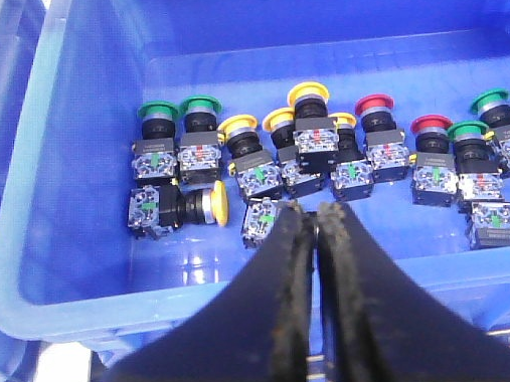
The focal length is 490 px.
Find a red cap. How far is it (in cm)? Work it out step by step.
Pixel: (429, 121)
Endpoints: (411, 126), (450, 120)
Apparent span = sqrt((450 - 411)^2 + (126 - 120)^2) = 39 px
Real span: about 3.4 cm
Depth = focal length * real span / apparent span = 490 * 3.4 / 39 = 42.7 cm
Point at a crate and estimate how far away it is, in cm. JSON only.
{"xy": [429, 6], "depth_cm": 51.2}
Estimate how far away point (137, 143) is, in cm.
42.5
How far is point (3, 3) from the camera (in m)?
0.348
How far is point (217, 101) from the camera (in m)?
0.459
